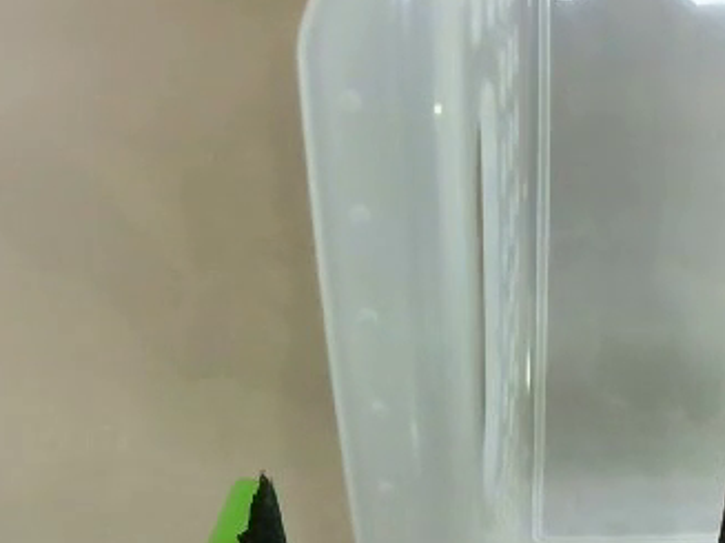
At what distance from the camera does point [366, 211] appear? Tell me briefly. Somewhere near 7.4 centimetres.
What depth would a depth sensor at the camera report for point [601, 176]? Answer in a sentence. Point [601, 176] sits about 14.1 centimetres away.
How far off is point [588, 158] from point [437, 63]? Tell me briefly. 7.8 centimetres or so.
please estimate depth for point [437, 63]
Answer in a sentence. That's 7.0 centimetres.
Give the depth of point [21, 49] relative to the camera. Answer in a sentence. It's roughly 15.2 centimetres from the lens.
